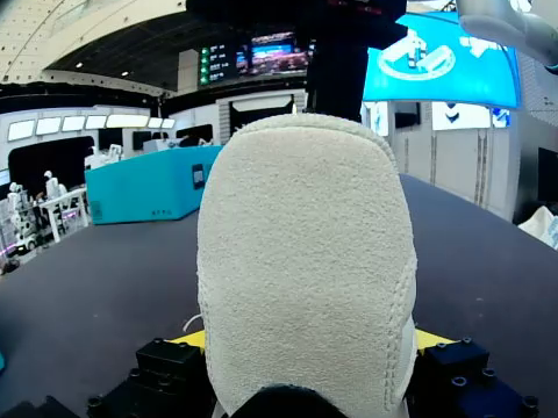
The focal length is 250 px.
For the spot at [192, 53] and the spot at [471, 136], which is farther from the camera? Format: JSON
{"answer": "spot at [192, 53]"}
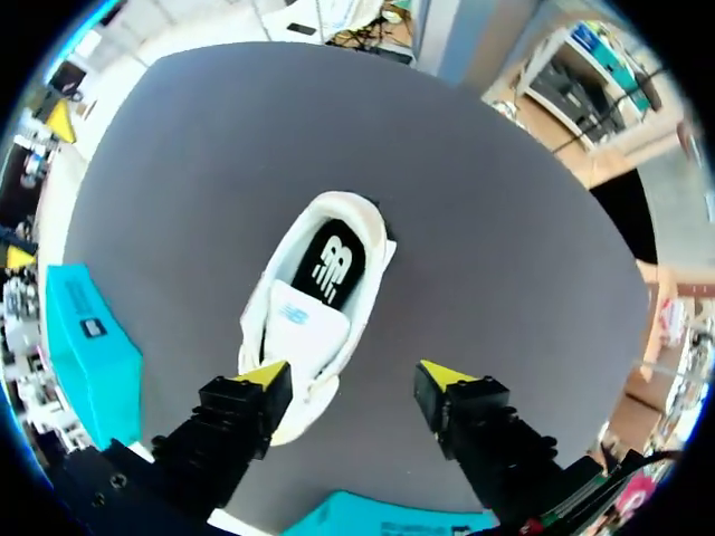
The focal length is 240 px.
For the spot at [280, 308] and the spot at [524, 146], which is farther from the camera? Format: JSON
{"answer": "spot at [524, 146]"}
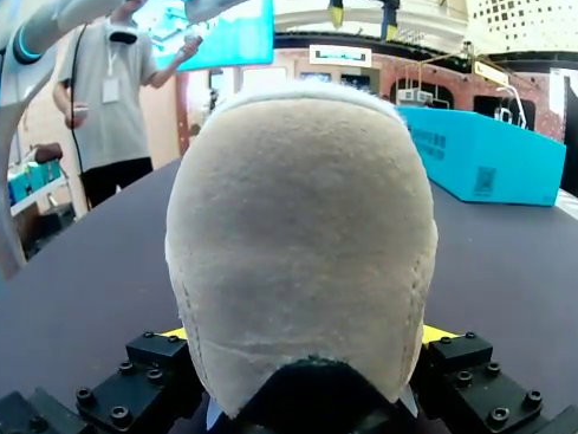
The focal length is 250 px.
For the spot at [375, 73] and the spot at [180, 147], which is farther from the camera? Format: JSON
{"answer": "spot at [375, 73]"}
